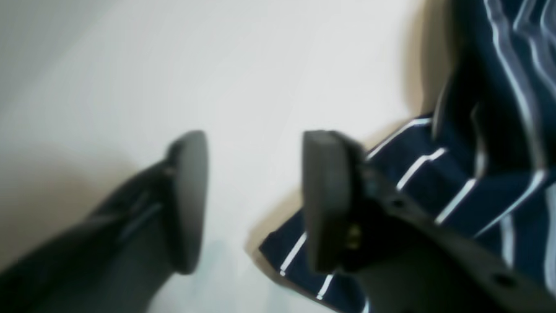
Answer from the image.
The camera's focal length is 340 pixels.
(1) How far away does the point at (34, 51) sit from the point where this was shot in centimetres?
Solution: 26.9 centimetres.
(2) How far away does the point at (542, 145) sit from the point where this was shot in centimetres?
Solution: 19.1 centimetres.
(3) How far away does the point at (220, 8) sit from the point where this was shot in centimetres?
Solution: 26.5 centimetres.
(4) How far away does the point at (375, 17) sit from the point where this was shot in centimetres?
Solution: 25.1 centimetres.
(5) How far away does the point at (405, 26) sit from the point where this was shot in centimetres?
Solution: 24.5 centimetres.
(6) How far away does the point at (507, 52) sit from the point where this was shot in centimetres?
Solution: 20.4 centimetres.
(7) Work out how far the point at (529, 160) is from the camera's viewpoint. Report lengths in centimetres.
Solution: 19.2 centimetres.
